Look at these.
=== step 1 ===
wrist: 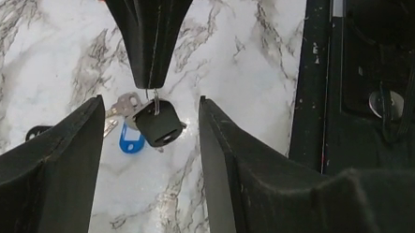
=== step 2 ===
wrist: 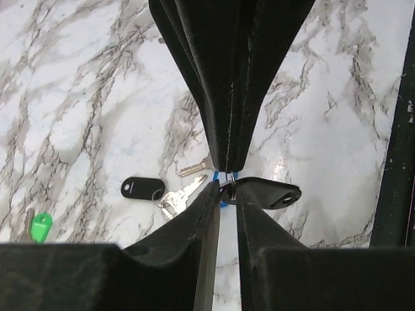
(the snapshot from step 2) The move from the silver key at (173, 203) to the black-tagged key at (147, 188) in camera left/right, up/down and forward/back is 2.7 centimeters to the left, 1.3 centimeters up and 0.8 centimeters forward.
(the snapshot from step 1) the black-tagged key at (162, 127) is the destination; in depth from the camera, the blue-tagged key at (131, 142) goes closer
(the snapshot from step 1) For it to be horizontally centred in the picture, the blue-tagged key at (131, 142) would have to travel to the right.
